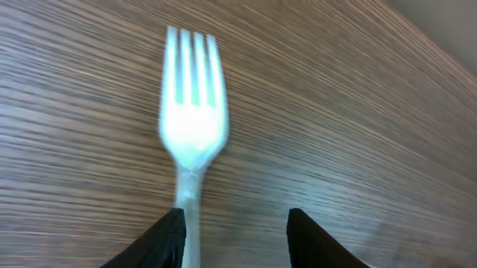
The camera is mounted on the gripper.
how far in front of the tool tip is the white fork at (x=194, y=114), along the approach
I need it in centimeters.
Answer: Estimated 3.2 centimeters.
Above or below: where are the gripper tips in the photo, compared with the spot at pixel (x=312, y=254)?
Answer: The gripper tips appear above the spot at pixel (x=312, y=254) in the photo.
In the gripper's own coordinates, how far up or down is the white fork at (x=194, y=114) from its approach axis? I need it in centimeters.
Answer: Move the gripper 3.2 centimeters up.
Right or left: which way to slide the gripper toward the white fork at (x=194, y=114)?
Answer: That's left.
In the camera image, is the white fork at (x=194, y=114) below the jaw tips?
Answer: No.
